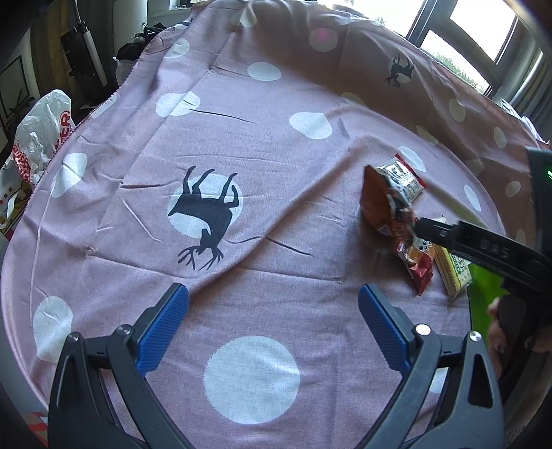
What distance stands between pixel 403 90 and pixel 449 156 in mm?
191

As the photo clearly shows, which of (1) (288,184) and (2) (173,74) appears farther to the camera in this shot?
(2) (173,74)

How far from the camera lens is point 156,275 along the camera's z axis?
14.1 cm

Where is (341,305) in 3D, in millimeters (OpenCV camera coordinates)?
(54, 66, 163)

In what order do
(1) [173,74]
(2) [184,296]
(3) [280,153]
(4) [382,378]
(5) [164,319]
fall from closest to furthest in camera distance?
(5) [164,319]
(2) [184,296]
(4) [382,378]
(3) [280,153]
(1) [173,74]

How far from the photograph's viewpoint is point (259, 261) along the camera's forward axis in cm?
16.9

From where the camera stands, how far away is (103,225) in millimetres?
144

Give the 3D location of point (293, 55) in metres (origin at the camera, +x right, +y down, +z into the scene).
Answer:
(0.038, -0.376, 0.353)

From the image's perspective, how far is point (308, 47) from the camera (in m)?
0.342

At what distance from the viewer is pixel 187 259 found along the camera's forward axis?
0.510ft

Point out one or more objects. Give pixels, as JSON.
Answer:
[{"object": "white plastic bag", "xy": [35, 137]}]

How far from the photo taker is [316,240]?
0.190m

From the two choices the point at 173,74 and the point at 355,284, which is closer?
the point at 355,284

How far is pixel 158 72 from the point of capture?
24.7cm

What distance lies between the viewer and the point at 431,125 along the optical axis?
1.232 feet

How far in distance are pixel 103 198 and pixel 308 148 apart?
0.239m

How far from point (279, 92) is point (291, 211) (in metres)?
0.242

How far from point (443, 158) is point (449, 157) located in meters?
0.035
